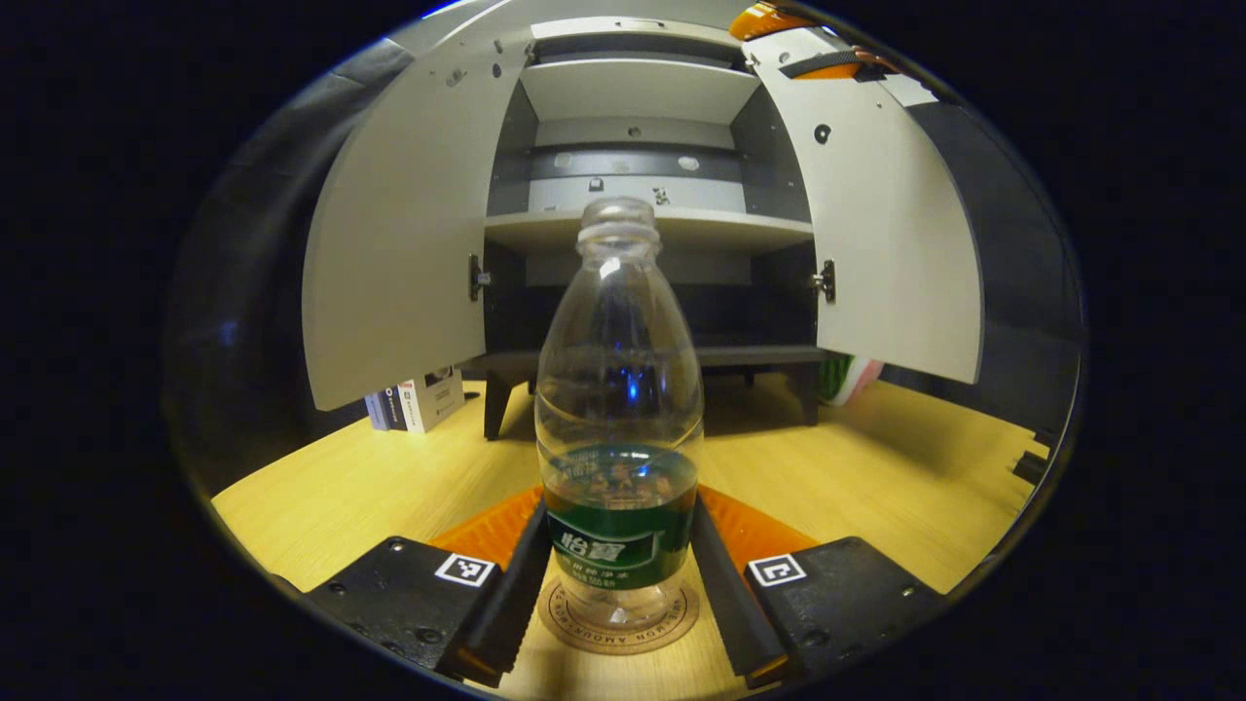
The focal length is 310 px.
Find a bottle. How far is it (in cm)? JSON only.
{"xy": [620, 402], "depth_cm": 9.9}
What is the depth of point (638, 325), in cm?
10.2
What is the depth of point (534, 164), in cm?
55.2
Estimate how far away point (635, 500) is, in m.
0.095
